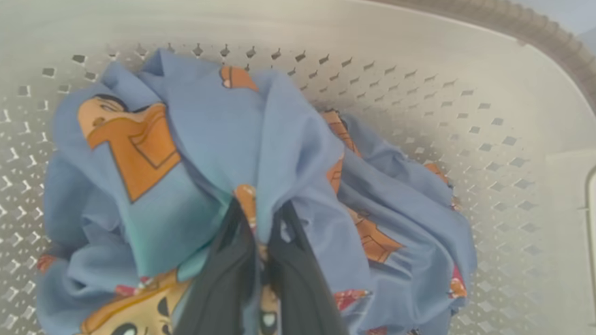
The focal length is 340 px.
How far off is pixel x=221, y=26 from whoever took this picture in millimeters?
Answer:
126
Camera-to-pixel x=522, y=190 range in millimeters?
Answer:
194
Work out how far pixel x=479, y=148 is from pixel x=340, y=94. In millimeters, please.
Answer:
88
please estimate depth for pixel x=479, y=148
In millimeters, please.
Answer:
203
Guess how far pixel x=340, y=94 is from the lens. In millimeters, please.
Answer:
183
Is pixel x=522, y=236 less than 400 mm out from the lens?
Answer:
Yep
